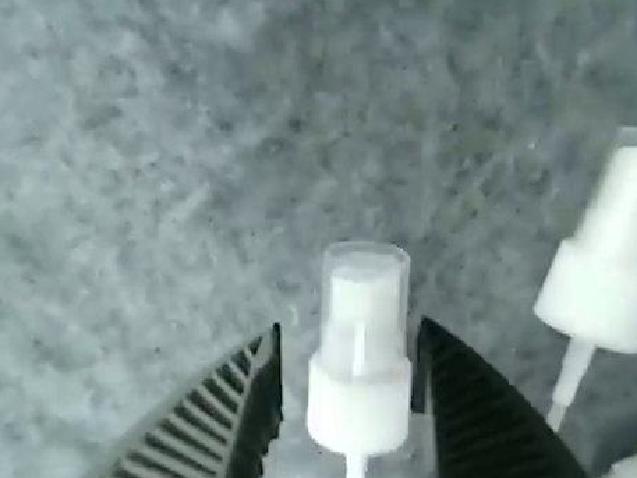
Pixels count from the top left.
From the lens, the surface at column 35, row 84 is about 0.14 m away.
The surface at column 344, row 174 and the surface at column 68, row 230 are 0.06 m apart.
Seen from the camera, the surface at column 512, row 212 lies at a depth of 0.14 m.
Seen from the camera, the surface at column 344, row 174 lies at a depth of 0.14 m.
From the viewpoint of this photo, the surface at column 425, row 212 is 0.14 m away.
